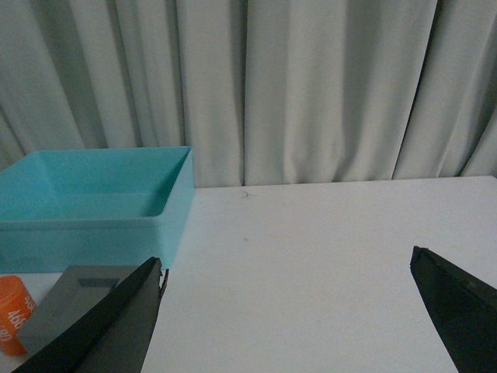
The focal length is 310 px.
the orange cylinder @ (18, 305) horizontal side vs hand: Left
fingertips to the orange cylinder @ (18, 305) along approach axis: 15cm
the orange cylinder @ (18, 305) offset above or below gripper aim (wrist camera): 20cm down
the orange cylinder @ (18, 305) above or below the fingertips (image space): Below
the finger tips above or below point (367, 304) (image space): Above
